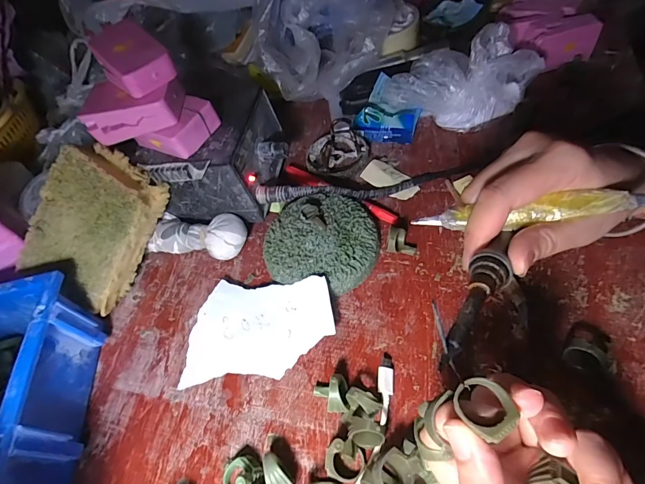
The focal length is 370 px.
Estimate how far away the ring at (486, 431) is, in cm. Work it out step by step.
Edges: (460, 383), (510, 433)
Physical size ~ 3.1 cm
Size in pixels = sqrt((510 - 460)**2 + (433 - 383)**2) = 71 px
Depth = focal length * physical size / size in pixels = 370 * 3.1 / 71 = 16.2 cm
